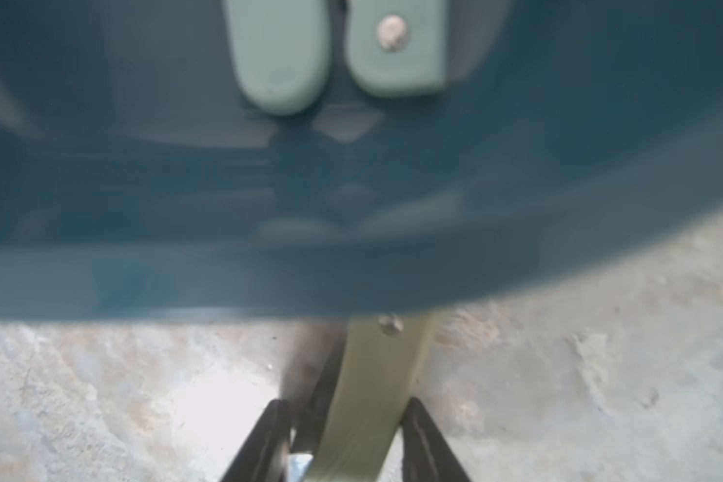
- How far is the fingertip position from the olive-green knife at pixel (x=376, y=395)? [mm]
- 15 mm
